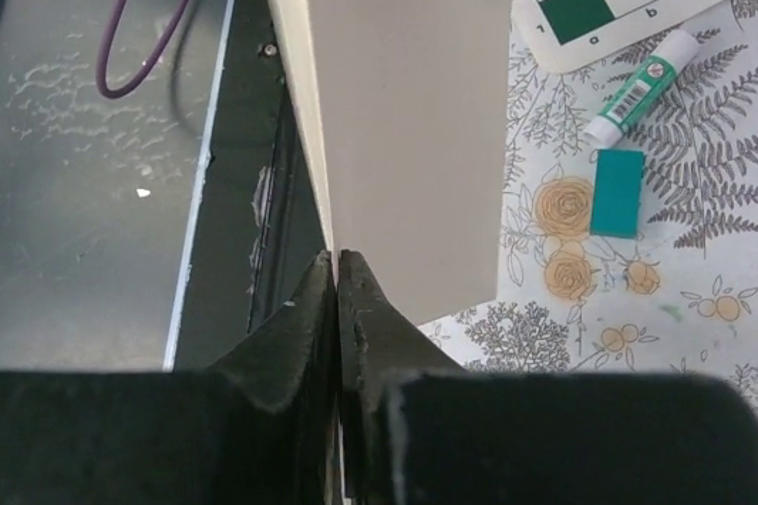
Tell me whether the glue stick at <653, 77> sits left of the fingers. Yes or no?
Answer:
No
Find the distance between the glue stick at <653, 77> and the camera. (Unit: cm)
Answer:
35.7 centimeters
